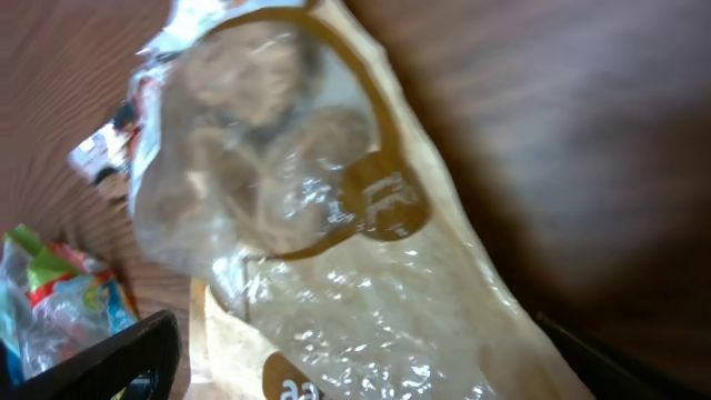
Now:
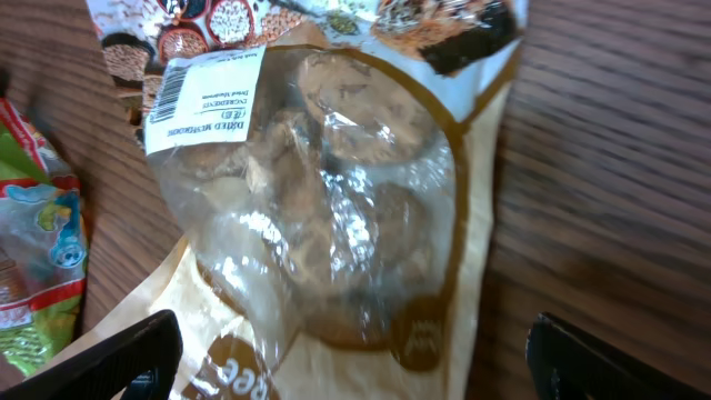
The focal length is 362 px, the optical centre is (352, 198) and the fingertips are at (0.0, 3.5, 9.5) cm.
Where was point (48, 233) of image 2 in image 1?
[99, 313]
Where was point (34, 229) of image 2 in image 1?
[86, 312]
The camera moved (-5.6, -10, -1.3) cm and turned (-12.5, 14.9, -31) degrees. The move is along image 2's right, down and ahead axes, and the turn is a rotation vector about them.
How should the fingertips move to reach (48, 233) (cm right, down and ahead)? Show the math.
Same point in image 1: (99, 313)
Lens distortion: small
Without the rotation = (99, 313) rotated by (12.5, -14.9, 31) degrees = (-82, 40)
Shift in y = 40 - 233 = -193 px
Pixels from centre = 40 - 198 = -158 px
Depth = (focal length * move down - pixels from centre * move ahead) / shift = (362 * (-10) - (-158) * (-1.3)) / (-193) = (-3620 - 205.4) / (-193) = -3825.4 / (-193) = 19.8 cm
Right of the camera ~ -16.9 cm
Down from the camera ~ 2.0 cm
Offset = (right, down, depth) - fingertips = (-16.9, 2.0, 19.8) - (0.0, 3.5, 9.5) = (-16.9, -1.5, 10.3) cm
Would closing now pinch that exact spot? no
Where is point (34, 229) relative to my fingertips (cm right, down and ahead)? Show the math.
Same point in image 1: (86, 312)
Lens distortion: small
Without the rotation = (86, 312) rotated by (12.5, -14.9, 31) degrees = (-101, 28)
Shift in y = 28 - 229 = -201 px
Pixels from centre = 28 - 198 = -170 px
Depth = (focal length * move down - pixels from centre * move ahead) / shift = (362 * (-10) - (-170) * (-1.3)) / (-201) = (-3620 - 221) / (-201) = -3841 / (-201) = 19.1 cm
Right of the camera ~ -17.0 cm
Down from the camera ~ 1.7 cm
Offset = (right, down, depth) - fingertips = (-17.0, 1.7, 19.1) - (0.0, 3.5, 9.5) = (-17.0, -1.8, 9.6) cm
Would closing now pinch that exact spot? no
